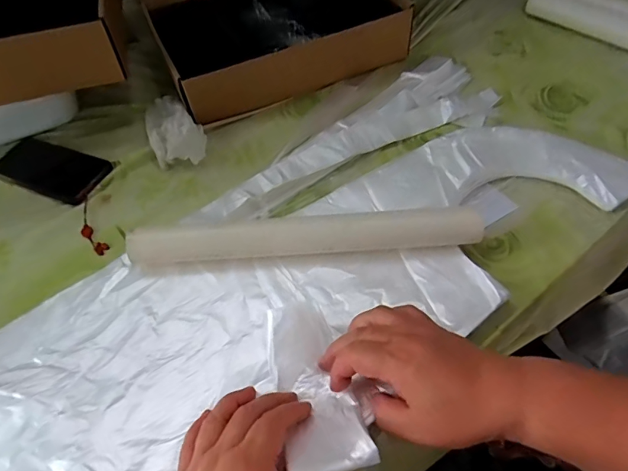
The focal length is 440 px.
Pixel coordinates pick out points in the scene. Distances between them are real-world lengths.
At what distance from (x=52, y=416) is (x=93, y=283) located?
13.8 centimetres

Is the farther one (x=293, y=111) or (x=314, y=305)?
(x=293, y=111)

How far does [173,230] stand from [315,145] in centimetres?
22.1

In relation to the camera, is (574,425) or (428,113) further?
(428,113)

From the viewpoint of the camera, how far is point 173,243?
45.0 cm

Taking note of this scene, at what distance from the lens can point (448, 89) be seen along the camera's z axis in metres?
0.646

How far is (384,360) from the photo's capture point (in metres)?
0.329

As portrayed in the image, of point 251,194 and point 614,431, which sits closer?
point 614,431

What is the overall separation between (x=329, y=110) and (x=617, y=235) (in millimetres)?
404

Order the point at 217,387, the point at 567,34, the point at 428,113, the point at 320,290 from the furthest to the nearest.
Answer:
the point at 567,34 > the point at 428,113 > the point at 320,290 > the point at 217,387

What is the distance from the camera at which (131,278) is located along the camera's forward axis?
1.520ft

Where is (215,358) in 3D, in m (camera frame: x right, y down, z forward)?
(-0.093, 0.115, 0.406)

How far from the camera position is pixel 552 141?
53.8 centimetres

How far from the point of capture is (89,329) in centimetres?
43.0

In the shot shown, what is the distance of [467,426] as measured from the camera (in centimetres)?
30.5

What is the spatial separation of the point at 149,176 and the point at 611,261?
24.29 inches

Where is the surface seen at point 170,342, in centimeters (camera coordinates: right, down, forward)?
(-13.9, 10.4, 41.8)

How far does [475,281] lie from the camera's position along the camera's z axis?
0.427 meters

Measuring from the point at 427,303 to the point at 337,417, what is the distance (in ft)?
0.460

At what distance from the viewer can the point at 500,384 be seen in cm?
30.9

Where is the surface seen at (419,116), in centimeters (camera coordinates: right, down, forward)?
(14.5, -16.4, 60.8)

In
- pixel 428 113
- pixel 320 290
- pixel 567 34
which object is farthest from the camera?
pixel 567 34

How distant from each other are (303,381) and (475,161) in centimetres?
33.0
